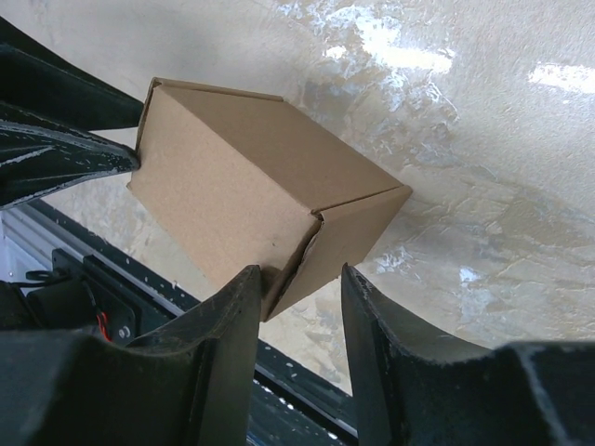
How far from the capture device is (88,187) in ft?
1.419

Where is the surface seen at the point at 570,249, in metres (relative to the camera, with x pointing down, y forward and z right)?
(0.010, 0.176, 0.129)

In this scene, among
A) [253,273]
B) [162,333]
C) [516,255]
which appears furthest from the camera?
[516,255]

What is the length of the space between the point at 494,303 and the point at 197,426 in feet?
0.603

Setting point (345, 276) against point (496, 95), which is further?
point (496, 95)

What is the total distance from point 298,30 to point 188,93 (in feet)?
0.325

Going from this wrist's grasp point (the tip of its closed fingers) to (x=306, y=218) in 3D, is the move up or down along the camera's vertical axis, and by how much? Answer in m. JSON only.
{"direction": "up", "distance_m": 0.022}

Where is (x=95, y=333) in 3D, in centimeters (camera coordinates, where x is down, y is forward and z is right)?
(13.2, 45.8, -26.5)

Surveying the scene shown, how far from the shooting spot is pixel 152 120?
0.176m

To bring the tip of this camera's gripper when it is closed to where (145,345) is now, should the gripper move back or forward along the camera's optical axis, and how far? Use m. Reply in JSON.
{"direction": "back", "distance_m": 0.079}

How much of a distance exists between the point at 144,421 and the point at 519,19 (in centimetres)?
21.1

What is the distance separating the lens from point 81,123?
201 millimetres

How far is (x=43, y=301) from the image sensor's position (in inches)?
15.85

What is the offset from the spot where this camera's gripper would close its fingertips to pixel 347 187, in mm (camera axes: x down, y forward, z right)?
(-37, 21, 21)

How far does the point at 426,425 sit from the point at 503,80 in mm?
178

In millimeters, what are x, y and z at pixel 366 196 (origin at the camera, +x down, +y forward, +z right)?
(-15, 173, 29)

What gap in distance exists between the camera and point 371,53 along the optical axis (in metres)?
0.211

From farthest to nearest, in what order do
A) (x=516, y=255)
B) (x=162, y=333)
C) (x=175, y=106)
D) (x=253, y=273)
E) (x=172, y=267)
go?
(x=172, y=267) → (x=516, y=255) → (x=175, y=106) → (x=253, y=273) → (x=162, y=333)

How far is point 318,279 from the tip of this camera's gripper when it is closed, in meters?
0.030

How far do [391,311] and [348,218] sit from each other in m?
0.064

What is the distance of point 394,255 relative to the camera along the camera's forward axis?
0.751 ft

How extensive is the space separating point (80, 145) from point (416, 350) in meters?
0.176

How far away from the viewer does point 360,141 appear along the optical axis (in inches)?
8.91

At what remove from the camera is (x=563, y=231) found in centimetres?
17.6

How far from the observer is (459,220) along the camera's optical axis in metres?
0.202

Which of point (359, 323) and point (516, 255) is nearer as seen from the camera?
point (359, 323)

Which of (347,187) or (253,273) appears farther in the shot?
(347,187)
